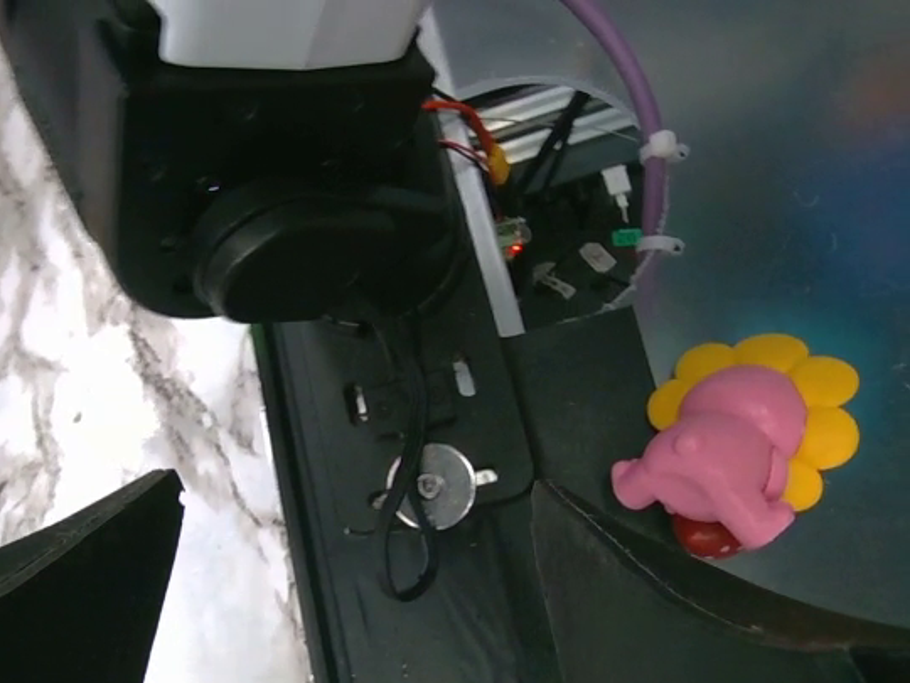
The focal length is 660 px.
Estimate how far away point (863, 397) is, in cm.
20.6
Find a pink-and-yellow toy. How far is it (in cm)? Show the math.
Location: (750, 420)
Opposite edges: (656, 391), (822, 481)
Size in pixels = sqrt((822 - 656)^2 + (481 - 391)^2) = 189 px
True size ≈ 5.3 cm
Distance from the camera = focal length * true size / size in pixels = 660 * 5.3 / 189 = 18.5 cm
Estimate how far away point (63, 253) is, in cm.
28.2
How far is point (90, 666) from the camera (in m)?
0.104
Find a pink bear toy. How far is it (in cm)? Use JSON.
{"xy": [717, 467], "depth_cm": 17.2}
